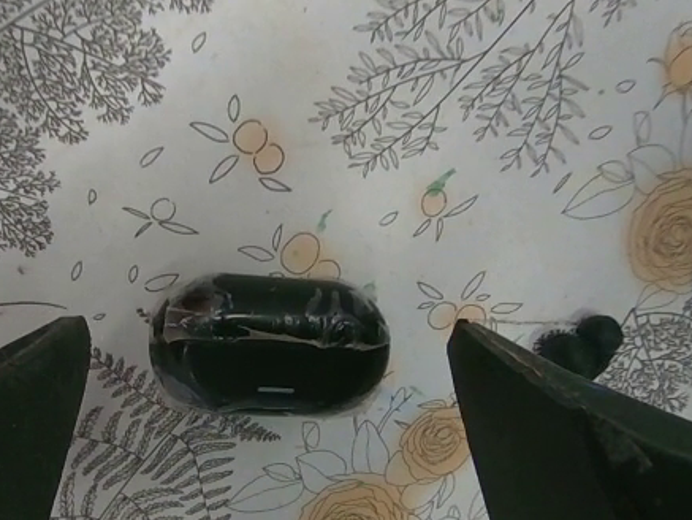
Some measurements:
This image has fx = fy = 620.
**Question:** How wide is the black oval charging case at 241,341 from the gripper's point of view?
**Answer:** ~3.7 cm

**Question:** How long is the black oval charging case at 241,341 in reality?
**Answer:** ~6.4 cm

